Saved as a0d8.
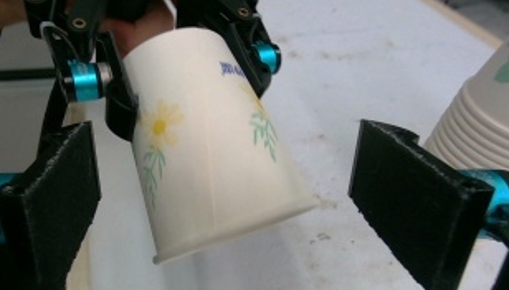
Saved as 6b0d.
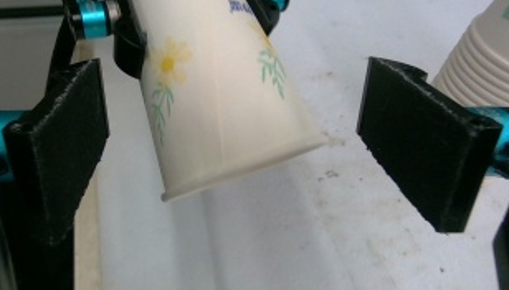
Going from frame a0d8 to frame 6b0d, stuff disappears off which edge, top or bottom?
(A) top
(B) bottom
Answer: (A) top
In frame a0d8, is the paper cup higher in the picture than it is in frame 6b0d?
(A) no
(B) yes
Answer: (A) no
